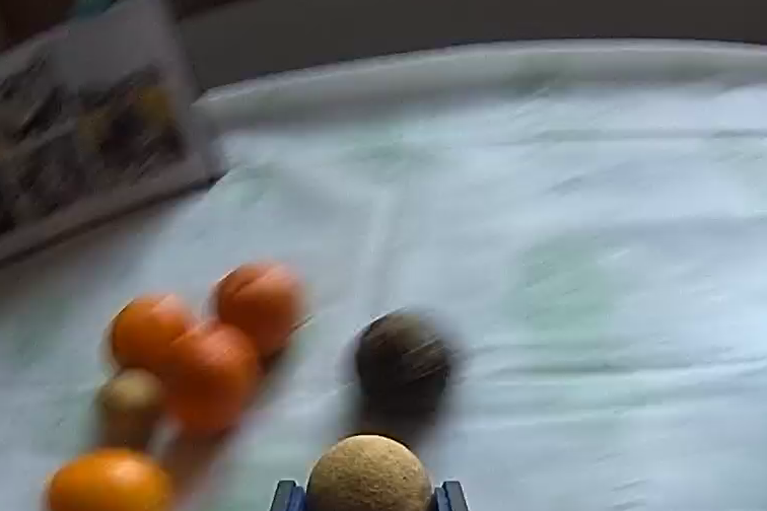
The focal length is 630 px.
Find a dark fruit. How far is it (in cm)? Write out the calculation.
Position in the image: (401, 356)
Opposite edges: (403, 312), (403, 414)
Apparent span = 414 - 312 = 102 px
True span ≈ 3.5 cm
Depth = focal length * true span / apparent span = 630 * 3.5 / 102 = 21.6 cm
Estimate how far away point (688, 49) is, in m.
0.38
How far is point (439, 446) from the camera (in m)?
0.20
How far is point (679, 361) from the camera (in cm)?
20.5
